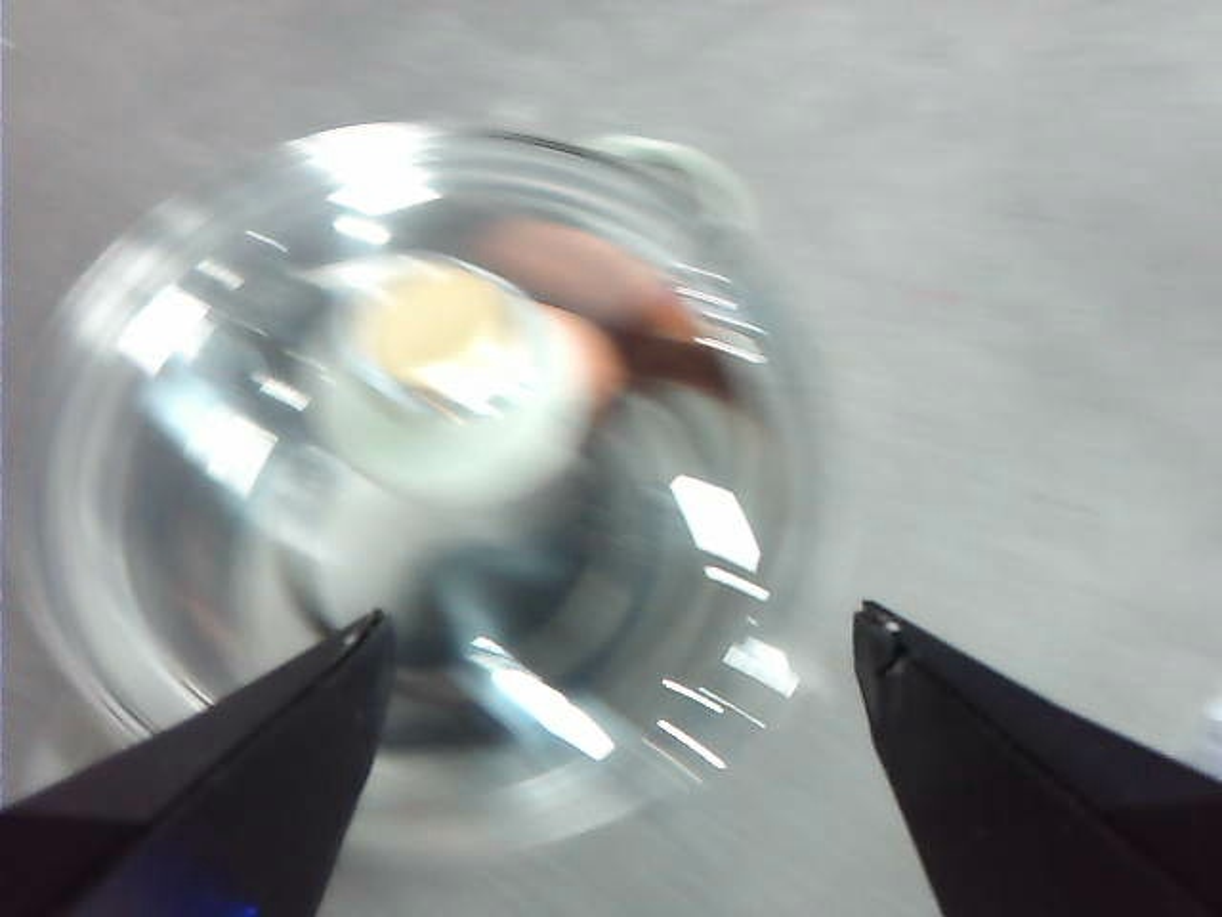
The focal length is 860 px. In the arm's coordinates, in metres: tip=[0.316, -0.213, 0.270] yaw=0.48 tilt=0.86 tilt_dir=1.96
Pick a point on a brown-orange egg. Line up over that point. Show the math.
Brown-orange egg: at (611, 304)
Going straight down, the gripper lands at: (564, 821)
Error right in the picture ≈ 0.010 m
Error up in the picture ≈ 0.179 m
Picture right, in the arm's axes = (cos(yaw), sin(yaw)) = (cos(0.48), sin(0.48)) = (0.887, 0.462)
Picture up, in the arm's axes = (-sin(yaw), cos(yaw)) = (-0.462, 0.887)
Move = error right × picture right + error up × picture up = 0.010 × (0.887, 0.462) + 0.179 × (-0.462, 0.887) = (-0.074, 0.163) m
Goal = tip + move = (0.316, -0.213) + (-0.074, 0.163) = (0.242, -0.050) m
Distance to move = √((-0.074)² + 0.163²) = 0.179 m
Already lined up (within 0.02 m)? 0.179 ≥ 0.02, so no
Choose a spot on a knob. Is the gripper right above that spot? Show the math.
Knob: at (447, 373)
Going straight down, the gripper lands at: (564, 821)
Error right in the picture ≈ -0.040 m
Error up in the picture ≈ 0.086 m
Picture right, in the arm's axes = (cos(yaw), sin(yaw)) = (cos(0.48), sin(0.48)) = (0.887, 0.462)
Picture up, in the arm's axes = (-sin(yaw), cos(yaw)) = (-0.462, 0.887)
Move = error right × picture right + error up × picture up = -0.040 × (0.887, 0.462) + 0.086 × (-0.462, 0.887) = (-0.075, 0.058) m
Goal = tip + move = (0.316, -0.213) + (-0.075, 0.058) = (0.241, -0.155) m
Distance to move = √((-0.075)² + 0.058²) = 0.095 m
Lined up (within 0.02 m)? 0.095 ≥ 0.02, so no
